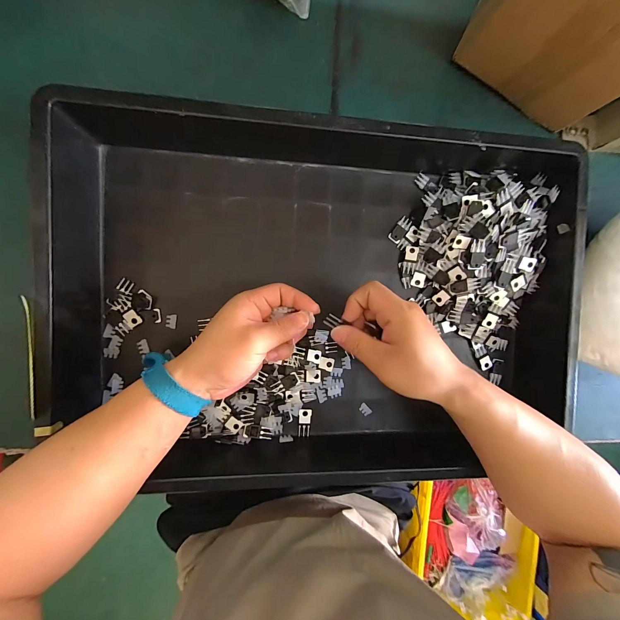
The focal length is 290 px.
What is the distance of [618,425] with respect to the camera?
434 mm

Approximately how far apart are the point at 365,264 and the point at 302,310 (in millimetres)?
124

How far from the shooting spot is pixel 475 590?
106.5 centimetres

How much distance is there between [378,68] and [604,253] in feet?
1.15

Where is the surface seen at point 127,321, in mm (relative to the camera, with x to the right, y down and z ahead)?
(-202, 13, 320)

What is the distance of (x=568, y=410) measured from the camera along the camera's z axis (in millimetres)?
330

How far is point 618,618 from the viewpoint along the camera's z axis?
21.1 cm

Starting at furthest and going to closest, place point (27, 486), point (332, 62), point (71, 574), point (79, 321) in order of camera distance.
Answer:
point (71, 574), point (332, 62), point (79, 321), point (27, 486)

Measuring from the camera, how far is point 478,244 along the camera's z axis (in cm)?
32.9

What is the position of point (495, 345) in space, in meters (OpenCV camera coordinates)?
(0.242, 0.047, 0.378)

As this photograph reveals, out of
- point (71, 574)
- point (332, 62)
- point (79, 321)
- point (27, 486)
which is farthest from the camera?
point (71, 574)

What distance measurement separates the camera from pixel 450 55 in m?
0.37

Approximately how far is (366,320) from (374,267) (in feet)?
0.33

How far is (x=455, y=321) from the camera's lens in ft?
1.21

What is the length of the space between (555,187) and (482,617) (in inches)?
57.80

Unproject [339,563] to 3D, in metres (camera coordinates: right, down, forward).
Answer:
(0.030, 0.257, 0.293)

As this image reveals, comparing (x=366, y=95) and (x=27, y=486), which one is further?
(x=366, y=95)

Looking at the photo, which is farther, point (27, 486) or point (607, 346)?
point (607, 346)

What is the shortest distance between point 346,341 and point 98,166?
1.066 feet

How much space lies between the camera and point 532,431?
0.856ft

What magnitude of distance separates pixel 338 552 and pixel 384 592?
58 millimetres

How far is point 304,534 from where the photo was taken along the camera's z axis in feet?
1.11
